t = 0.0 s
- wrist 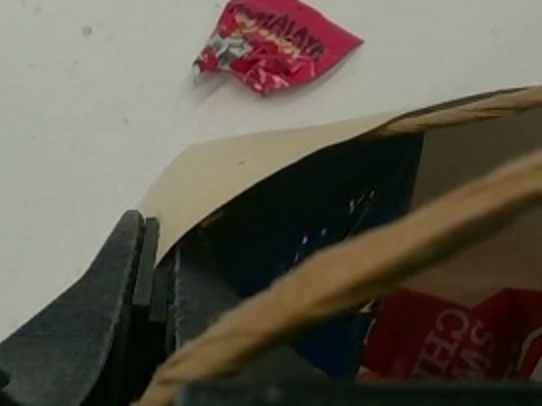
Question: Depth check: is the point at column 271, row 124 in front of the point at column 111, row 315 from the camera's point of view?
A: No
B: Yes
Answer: A

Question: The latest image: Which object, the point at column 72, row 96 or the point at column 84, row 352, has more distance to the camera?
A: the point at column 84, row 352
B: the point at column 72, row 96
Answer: B

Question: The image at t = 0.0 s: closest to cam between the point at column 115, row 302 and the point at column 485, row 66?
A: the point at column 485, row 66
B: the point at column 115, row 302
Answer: B

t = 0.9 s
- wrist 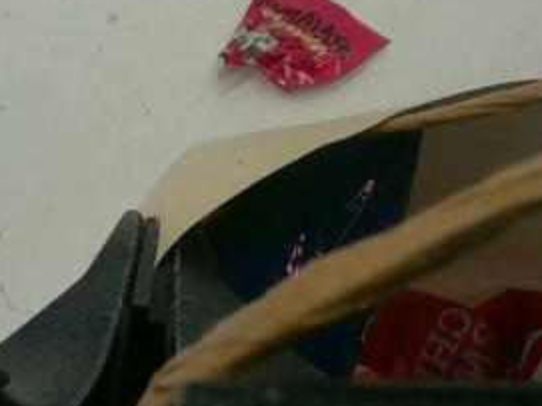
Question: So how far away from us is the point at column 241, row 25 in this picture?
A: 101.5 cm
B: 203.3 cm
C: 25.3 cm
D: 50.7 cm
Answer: D

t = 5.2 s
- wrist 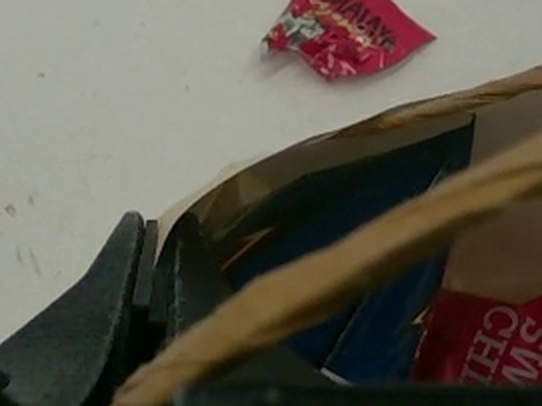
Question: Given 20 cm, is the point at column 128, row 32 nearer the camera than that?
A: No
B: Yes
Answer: A

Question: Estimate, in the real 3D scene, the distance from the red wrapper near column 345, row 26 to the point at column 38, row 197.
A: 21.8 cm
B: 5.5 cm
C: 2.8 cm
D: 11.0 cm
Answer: A

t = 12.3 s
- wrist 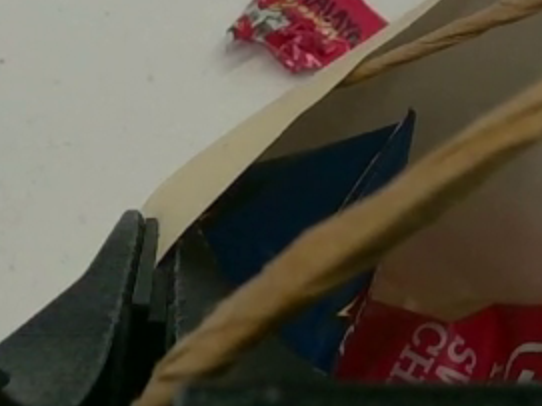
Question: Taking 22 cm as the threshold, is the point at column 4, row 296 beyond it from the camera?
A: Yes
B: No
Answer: A

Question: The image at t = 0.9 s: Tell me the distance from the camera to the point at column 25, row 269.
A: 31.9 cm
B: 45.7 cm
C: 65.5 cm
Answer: B

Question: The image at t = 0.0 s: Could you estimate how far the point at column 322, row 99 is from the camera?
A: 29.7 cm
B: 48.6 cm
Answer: B

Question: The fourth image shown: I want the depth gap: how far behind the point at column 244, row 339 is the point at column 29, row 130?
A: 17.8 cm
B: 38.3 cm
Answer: B

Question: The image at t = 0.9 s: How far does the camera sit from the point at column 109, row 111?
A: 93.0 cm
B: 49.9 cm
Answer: B

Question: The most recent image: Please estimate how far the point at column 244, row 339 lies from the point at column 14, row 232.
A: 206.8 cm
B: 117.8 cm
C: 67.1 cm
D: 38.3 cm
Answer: D

